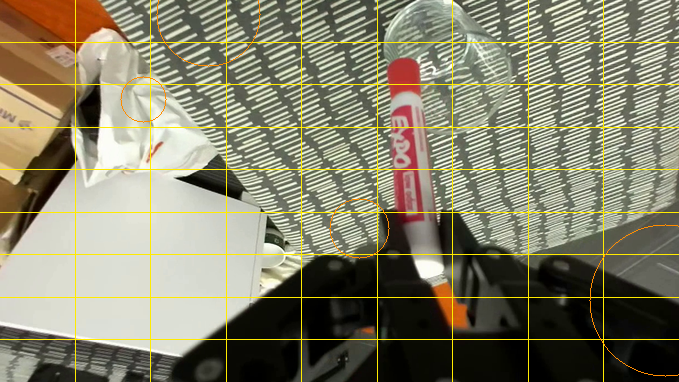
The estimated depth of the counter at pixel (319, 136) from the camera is 41 cm.
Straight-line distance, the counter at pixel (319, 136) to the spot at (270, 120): 5 cm.
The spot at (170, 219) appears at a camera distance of 93 cm.
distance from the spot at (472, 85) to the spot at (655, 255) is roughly 157 cm
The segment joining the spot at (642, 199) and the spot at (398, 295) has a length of 56 cm.
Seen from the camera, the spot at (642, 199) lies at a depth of 52 cm.
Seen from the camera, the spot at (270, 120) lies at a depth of 39 cm.
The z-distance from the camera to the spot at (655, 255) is 150 cm.
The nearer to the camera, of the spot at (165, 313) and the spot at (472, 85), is the spot at (472, 85).
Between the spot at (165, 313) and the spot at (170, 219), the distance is 23 cm.
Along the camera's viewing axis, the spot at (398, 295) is 10 cm out.
